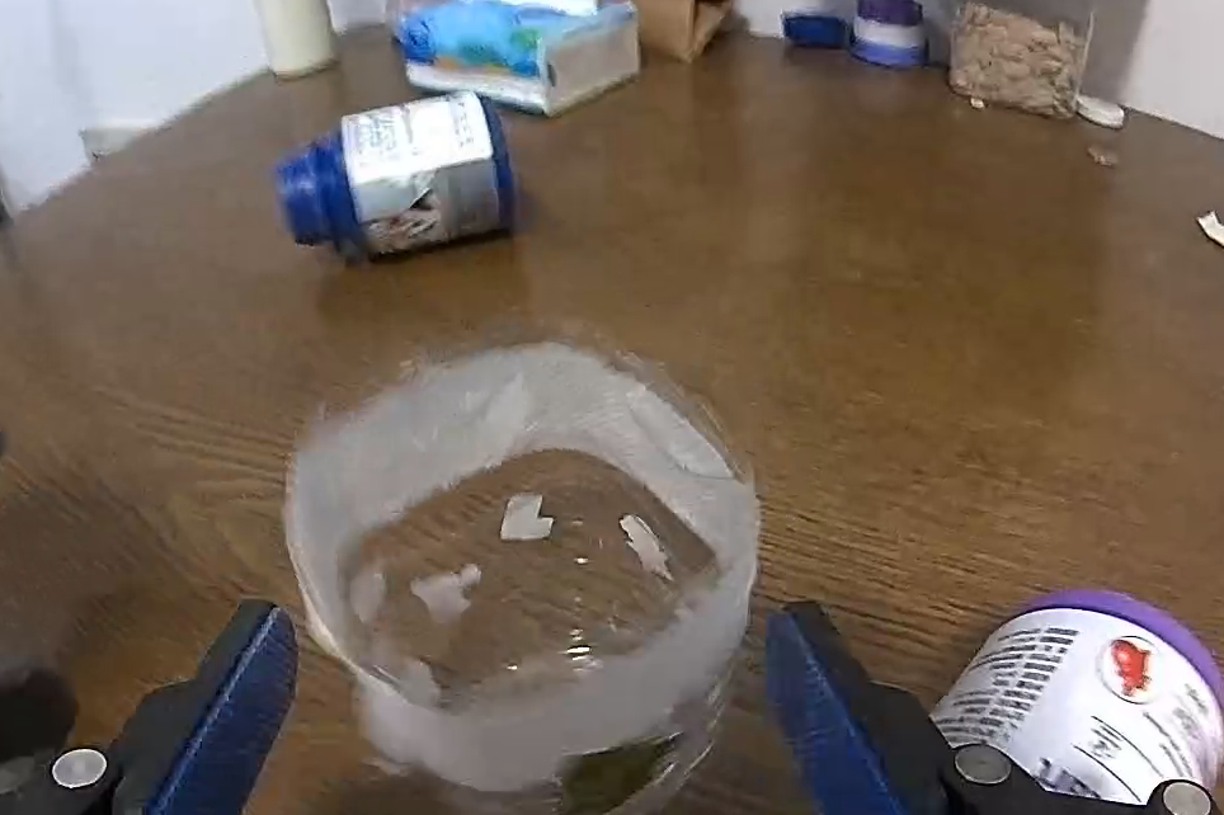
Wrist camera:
**How far off is the tissue box from whoever took this picture (inches)?**
18.2 inches

**Please tell me how long the blue bottle is. (in inches)**
4.0 inches

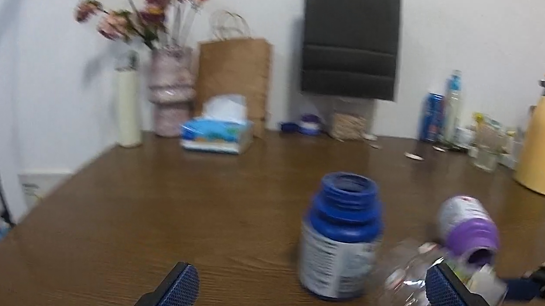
**How far off is the tissue box from whoever took this picture (inches)?**
20.5 inches

**Please tell me how long the blue jar near [343, 224] is. (in inches)**
4.2 inches

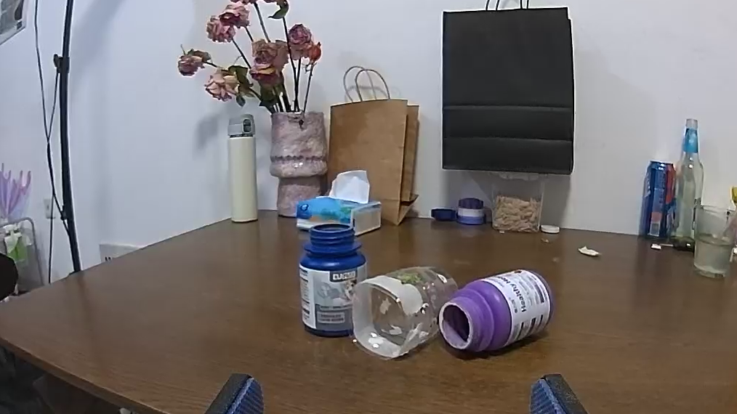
**How far off is the tissue box from whoever took this picture (inches)?**
32.2 inches

